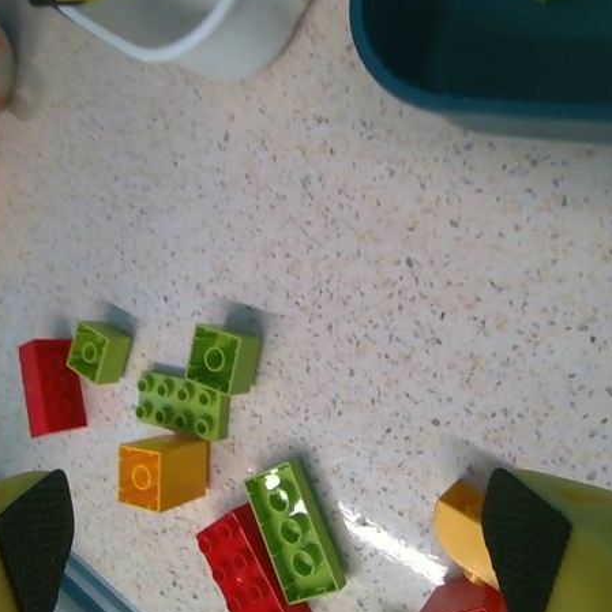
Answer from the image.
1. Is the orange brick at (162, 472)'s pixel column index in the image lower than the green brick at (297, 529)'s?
Yes.
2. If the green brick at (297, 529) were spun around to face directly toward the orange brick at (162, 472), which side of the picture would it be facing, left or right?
Left.
